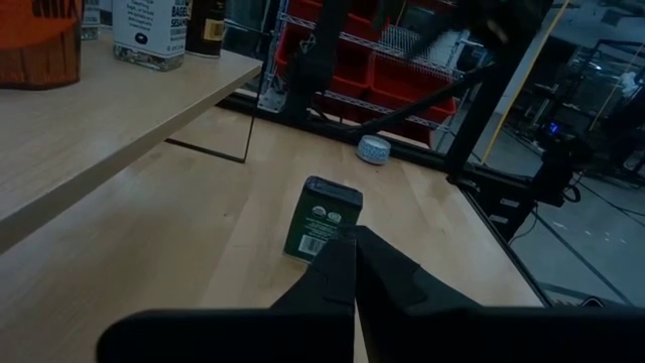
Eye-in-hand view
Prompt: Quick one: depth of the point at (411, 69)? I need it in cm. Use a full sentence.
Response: From where the picture was taken, the point at (411, 69) is about 221 cm away.

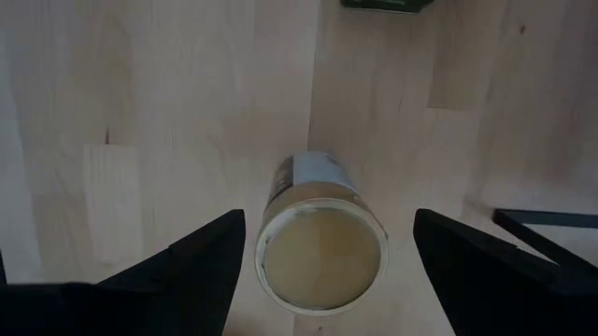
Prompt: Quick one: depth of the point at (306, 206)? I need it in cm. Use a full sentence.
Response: From where the picture was taken, the point at (306, 206) is about 12 cm away.

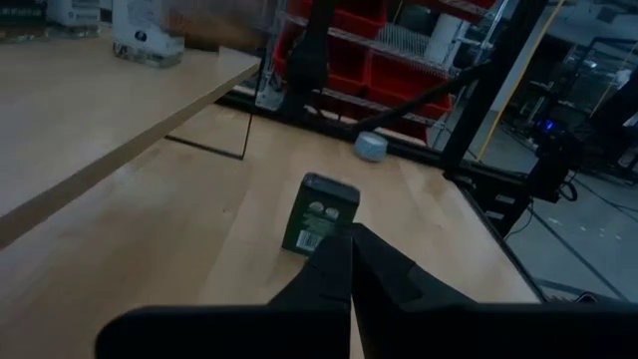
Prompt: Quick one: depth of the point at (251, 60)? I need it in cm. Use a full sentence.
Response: From where the picture was taken, the point at (251, 60) is about 41 cm away.

